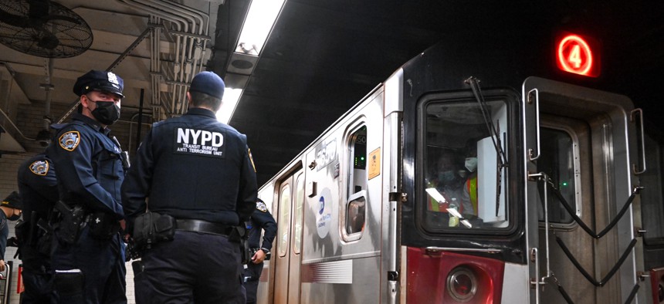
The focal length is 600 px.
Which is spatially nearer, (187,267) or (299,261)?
(187,267)

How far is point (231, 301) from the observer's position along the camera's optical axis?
117 inches

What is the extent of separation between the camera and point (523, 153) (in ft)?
11.9

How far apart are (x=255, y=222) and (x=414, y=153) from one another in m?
3.24

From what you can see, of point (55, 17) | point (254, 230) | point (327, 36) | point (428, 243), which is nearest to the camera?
point (428, 243)

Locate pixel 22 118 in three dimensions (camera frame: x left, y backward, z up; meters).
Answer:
(5.84, -11.39, 0.63)

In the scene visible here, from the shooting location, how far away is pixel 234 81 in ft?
25.7

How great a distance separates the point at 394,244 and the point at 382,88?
3.41 feet

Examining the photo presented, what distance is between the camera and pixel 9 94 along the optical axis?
395 inches

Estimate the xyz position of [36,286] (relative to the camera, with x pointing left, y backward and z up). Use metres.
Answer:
(1.93, -3.95, -0.88)

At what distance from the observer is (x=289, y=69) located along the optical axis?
388 inches

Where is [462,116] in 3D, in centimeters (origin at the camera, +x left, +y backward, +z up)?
(-82, -380, 23)

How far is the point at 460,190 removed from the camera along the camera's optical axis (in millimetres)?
3709

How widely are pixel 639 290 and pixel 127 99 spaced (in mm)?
9328

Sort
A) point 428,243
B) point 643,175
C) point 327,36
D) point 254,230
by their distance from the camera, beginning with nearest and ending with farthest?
point 428,243 < point 643,175 < point 254,230 < point 327,36

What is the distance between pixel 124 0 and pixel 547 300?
14.7 feet

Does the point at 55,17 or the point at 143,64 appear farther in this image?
the point at 143,64

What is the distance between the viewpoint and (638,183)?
3980 millimetres

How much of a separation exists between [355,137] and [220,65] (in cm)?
479

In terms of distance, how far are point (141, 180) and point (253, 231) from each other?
3712 mm

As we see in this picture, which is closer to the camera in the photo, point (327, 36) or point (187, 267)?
point (187, 267)

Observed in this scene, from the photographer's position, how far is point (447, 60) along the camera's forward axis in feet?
12.6

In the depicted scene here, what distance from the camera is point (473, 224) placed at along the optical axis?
11.9ft
